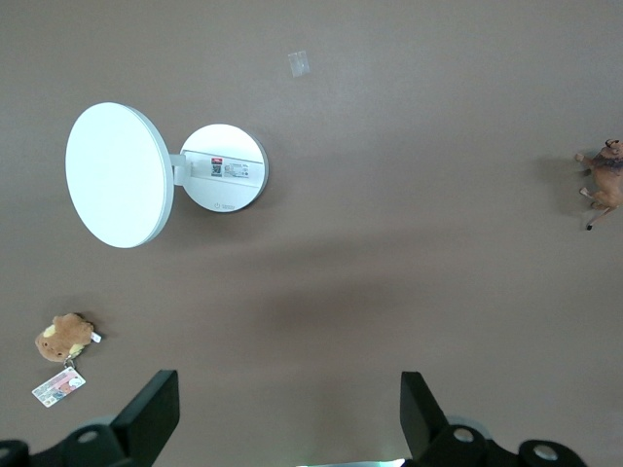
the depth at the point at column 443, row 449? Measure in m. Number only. 0.098
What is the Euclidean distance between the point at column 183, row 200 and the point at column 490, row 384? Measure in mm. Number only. 560
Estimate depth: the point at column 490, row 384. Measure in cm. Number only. 60.5
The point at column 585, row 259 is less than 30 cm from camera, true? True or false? false
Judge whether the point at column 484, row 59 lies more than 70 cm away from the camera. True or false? false
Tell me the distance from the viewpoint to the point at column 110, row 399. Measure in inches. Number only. 24.6
